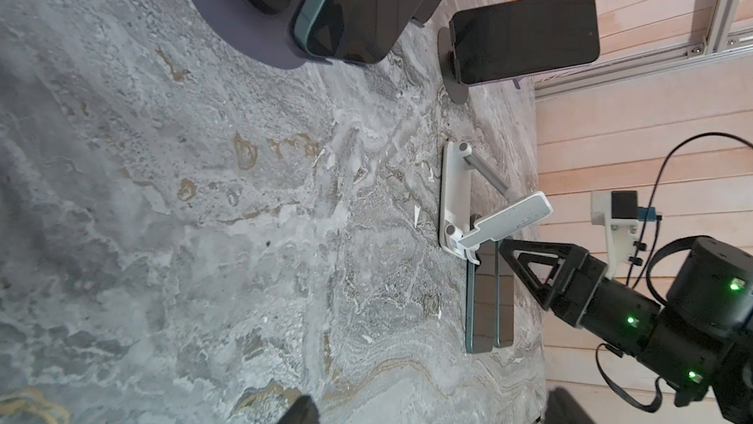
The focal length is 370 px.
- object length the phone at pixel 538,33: 5.8 inches.
